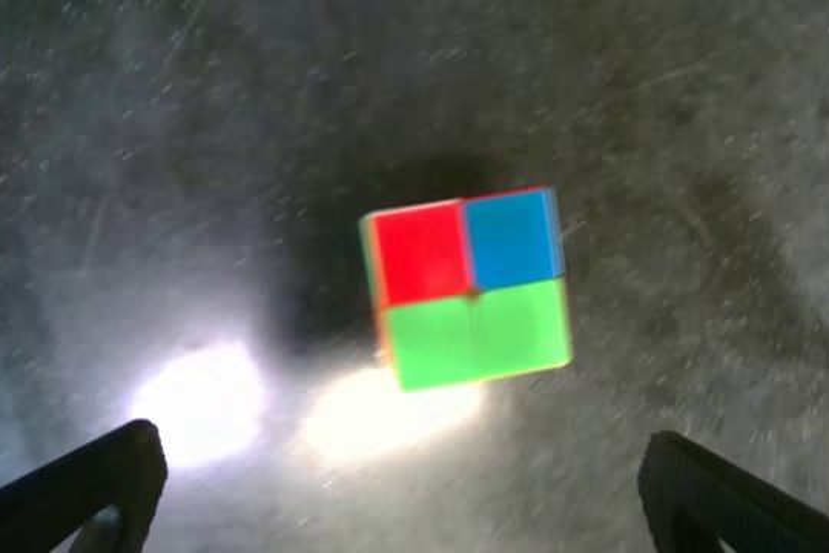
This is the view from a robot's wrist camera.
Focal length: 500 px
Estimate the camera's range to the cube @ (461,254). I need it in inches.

Close to 5.5 in.

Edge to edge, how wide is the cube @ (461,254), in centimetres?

I'd say 5.4 cm.

